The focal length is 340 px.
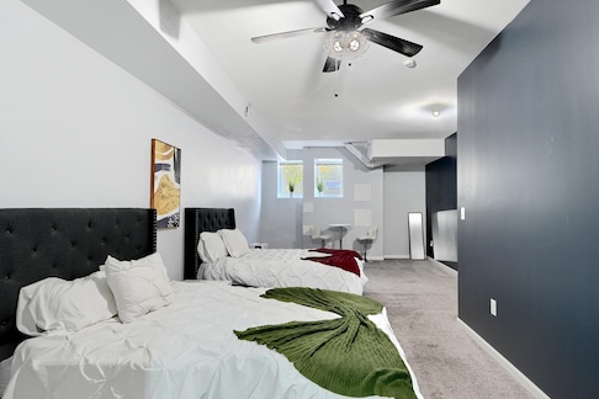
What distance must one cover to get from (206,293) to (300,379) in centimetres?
136

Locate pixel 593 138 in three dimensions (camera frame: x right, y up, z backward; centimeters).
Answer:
(151, 31, -166)

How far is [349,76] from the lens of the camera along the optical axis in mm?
3654

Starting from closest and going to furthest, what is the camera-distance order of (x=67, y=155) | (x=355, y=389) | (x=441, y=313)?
(x=355, y=389) → (x=67, y=155) → (x=441, y=313)

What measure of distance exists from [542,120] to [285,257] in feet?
9.74

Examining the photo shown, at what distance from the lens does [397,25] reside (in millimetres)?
2590

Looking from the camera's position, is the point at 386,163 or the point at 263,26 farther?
the point at 386,163

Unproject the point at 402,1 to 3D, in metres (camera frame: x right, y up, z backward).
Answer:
(0.58, 1.11, -1.89)

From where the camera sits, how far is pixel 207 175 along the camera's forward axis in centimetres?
461

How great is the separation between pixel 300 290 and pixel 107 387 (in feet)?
5.16

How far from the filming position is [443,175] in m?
6.92

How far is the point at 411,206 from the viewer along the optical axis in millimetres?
8130

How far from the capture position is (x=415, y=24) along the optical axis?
257 cm

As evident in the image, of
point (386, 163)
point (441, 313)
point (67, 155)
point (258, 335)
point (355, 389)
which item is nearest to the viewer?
point (355, 389)

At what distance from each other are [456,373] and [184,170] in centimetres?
328

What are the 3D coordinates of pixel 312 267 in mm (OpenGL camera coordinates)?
(150, -727, -3633)

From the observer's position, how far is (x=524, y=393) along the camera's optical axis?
2161mm

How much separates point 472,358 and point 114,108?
3.45 m

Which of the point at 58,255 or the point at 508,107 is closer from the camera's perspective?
the point at 58,255

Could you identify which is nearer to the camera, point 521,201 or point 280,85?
point 521,201

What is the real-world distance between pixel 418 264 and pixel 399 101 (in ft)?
13.5

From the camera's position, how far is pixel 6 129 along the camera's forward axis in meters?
1.89

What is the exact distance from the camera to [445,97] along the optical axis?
4.29 meters
